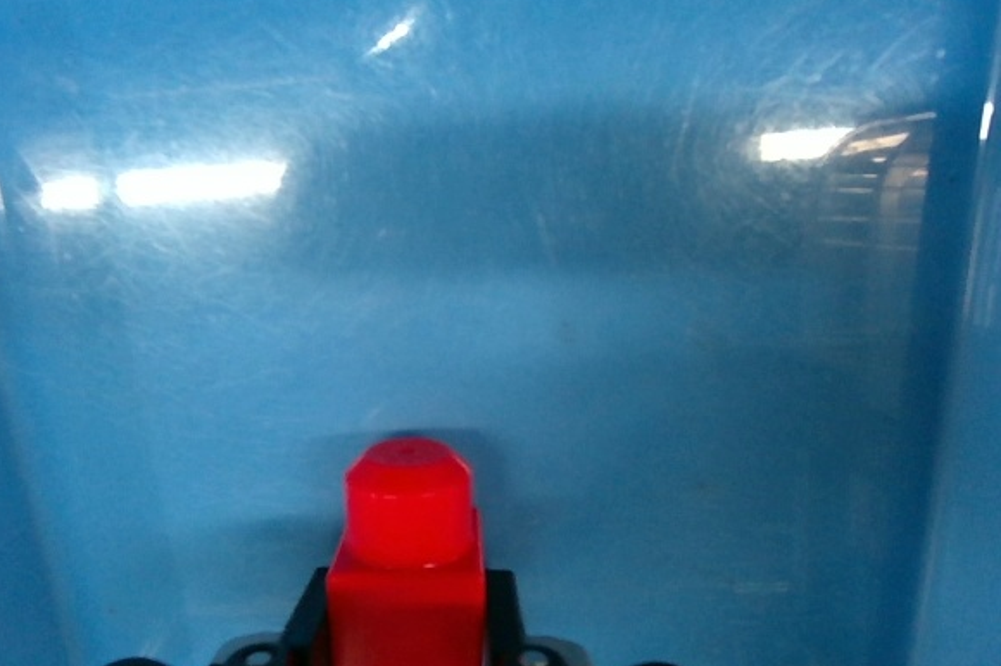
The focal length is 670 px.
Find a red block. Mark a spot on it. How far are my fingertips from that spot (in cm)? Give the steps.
Where the fingertips would meet: pixel (412, 634), depth ≈ 16.4 cm
Red block: pixel (404, 582), depth ≈ 13.3 cm
Forward = object depth - fingertip depth = 13.3 - 16.4 = -3.1 cm
Right of the fingertips ≈ 0.1 cm
Down from the fingertips ≈ -2.2 cm
Total distance = √(forward² + right² + down²) = √((-3.1)² + 0.1² + (-2.2)²) = 3.8 cm
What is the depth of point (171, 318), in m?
0.15
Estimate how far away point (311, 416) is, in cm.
15.3
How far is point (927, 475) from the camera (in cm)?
15.7
